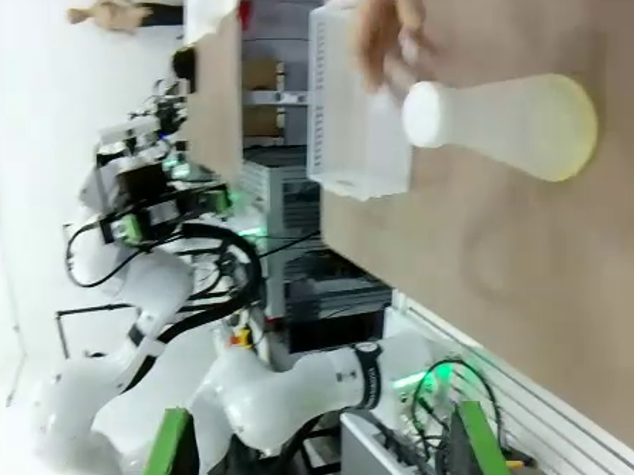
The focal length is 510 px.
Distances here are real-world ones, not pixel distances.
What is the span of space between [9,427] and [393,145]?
137.83 inches

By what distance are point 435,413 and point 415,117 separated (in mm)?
666

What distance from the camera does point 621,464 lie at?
0.530 metres

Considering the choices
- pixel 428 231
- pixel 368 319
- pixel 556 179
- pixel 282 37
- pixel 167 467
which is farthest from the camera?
pixel 282 37

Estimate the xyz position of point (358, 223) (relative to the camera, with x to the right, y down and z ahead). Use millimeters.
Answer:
(72, -24, 882)

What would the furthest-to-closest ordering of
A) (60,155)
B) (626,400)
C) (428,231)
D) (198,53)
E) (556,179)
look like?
(60,155) → (198,53) → (428,231) → (556,179) → (626,400)

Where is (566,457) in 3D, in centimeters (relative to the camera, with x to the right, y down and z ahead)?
(35.6, 30.2, 62.2)

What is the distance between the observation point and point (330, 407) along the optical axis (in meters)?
0.852

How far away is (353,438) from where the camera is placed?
3.667 ft

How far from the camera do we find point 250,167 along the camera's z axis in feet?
6.697

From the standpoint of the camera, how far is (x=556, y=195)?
1.558ft

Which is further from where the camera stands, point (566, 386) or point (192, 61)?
point (192, 61)

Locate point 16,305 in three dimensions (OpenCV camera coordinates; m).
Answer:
(-2.607, 0.540, 3.916)

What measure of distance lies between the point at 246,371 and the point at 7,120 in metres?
3.915

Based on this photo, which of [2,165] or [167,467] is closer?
[167,467]

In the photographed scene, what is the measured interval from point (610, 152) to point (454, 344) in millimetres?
534

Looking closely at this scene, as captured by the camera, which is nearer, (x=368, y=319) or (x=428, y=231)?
(x=428, y=231)

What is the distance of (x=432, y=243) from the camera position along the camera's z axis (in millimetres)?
682

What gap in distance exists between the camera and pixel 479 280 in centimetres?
59.5

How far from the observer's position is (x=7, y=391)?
3.362m

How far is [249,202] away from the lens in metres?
2.065

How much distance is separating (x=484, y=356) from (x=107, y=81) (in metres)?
4.084

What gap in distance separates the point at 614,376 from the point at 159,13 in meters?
4.480
